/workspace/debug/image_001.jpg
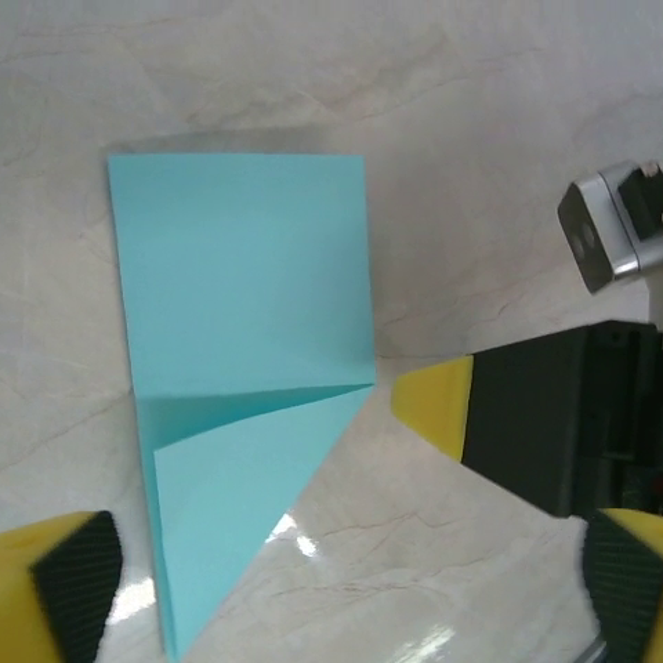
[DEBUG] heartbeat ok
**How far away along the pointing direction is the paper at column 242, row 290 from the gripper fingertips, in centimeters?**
13.6

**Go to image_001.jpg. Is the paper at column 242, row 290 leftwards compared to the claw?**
Yep.

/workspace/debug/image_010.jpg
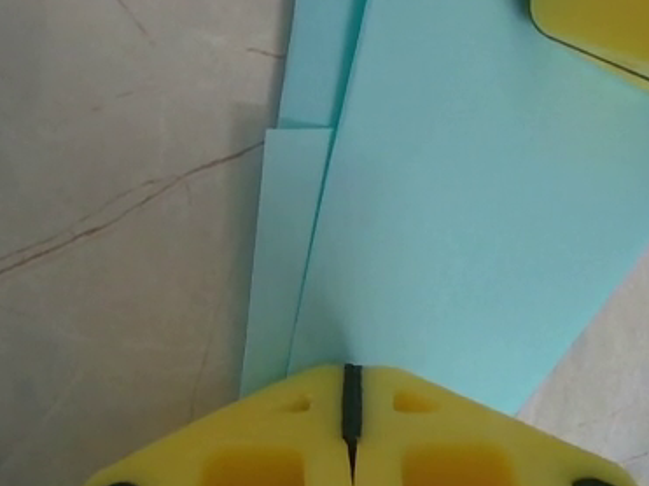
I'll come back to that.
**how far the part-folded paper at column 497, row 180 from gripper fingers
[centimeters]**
3.9

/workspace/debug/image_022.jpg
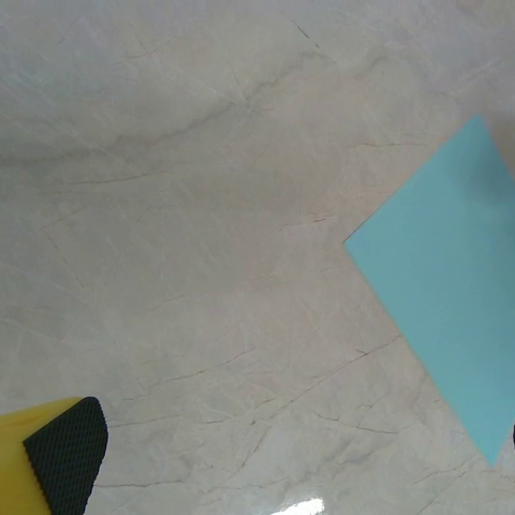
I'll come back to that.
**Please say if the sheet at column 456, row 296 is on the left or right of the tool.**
right

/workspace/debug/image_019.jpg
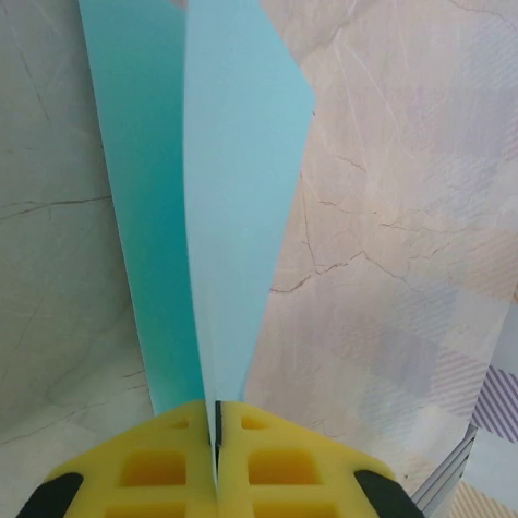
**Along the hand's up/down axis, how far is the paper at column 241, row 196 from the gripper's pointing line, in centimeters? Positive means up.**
+3.6

